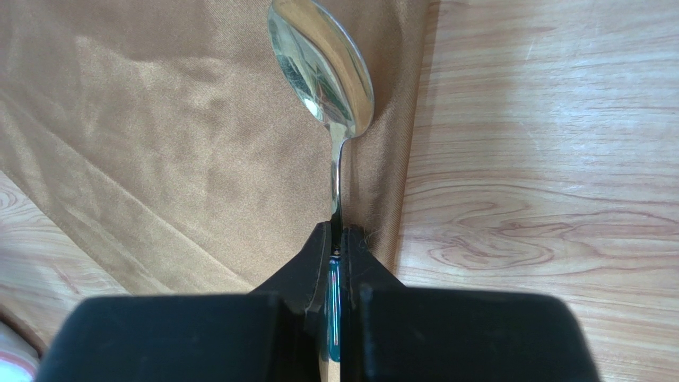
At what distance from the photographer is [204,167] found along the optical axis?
0.174 metres

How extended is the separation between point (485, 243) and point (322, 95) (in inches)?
3.36

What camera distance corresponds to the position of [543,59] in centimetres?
9.7

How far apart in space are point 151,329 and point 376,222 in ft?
0.398

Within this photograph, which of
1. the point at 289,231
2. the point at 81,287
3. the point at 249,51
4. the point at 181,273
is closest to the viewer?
the point at 249,51

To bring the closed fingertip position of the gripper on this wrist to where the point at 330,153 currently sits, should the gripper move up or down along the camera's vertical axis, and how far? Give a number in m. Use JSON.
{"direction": "up", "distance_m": 0.032}

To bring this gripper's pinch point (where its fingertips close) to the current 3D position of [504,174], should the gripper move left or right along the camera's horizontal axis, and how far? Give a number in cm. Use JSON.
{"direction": "right", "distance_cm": 6.0}

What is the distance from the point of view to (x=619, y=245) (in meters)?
0.116

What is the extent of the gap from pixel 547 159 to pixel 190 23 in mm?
141

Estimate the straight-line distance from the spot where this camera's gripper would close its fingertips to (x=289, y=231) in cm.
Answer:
3.3

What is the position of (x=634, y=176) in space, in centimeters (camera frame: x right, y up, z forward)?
(9.2, 0.4, 10.4)

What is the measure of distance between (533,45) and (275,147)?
0.101 m

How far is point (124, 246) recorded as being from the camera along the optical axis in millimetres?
250

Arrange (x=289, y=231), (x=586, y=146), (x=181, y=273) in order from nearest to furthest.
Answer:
(x=586, y=146), (x=289, y=231), (x=181, y=273)

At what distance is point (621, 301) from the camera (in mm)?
126

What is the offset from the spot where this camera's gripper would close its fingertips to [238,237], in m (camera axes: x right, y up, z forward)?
(-0.053, -0.010, 0.042)

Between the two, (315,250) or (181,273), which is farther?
(181,273)

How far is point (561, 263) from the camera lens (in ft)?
0.418

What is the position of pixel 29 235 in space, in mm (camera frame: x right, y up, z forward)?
(-281, -42, 311)

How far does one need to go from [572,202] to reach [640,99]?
1.43 inches

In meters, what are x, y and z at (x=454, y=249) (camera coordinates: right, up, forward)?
(0.050, -0.025, 0.143)

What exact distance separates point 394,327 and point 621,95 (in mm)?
105

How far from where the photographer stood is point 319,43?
0.339ft

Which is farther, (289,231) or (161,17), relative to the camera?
(289,231)

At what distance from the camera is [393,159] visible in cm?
13.2

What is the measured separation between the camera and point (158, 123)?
0.170m

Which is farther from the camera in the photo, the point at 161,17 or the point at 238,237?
the point at 238,237
